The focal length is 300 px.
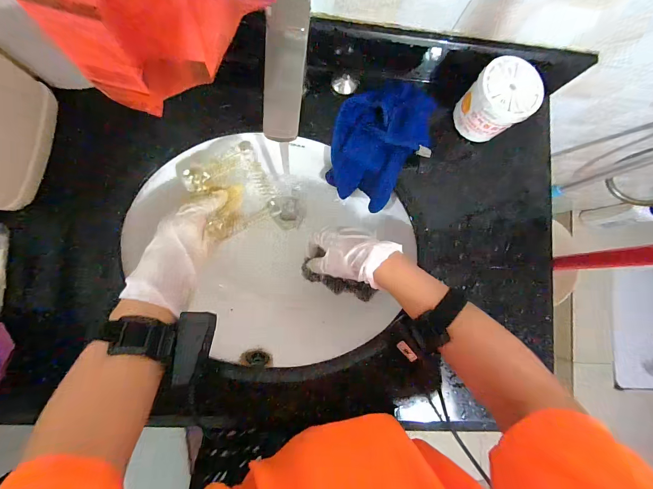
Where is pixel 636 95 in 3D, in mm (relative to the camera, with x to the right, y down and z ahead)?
(516, -249, 504)

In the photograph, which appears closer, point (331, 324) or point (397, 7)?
point (397, 7)

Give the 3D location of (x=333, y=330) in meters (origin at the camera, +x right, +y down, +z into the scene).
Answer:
(0.011, 0.136, 0.477)

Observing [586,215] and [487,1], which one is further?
[586,215]

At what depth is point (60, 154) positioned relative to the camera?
1.263ft

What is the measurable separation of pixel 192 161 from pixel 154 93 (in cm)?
22.7

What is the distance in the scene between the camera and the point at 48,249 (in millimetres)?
386

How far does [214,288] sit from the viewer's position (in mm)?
459

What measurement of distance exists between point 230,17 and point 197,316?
0.26 meters

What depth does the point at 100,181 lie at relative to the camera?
1.372 feet

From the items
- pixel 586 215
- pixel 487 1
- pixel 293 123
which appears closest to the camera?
pixel 293 123

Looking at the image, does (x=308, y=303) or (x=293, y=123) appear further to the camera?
(x=308, y=303)

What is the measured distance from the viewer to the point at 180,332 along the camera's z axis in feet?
1.01

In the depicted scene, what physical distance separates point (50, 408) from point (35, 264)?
0.743ft

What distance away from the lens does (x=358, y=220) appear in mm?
527

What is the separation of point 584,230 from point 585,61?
3.426ft

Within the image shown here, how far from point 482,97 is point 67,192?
21.29 inches

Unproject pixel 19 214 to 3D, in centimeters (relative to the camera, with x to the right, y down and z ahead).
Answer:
(-36.5, -3.6, 36.0)

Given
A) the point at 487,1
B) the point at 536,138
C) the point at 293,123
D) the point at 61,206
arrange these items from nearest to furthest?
the point at 293,123, the point at 487,1, the point at 61,206, the point at 536,138

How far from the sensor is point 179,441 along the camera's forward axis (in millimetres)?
473

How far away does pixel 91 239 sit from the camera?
16.52 inches

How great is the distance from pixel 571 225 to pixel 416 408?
1.27 m

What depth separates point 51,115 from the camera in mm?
368
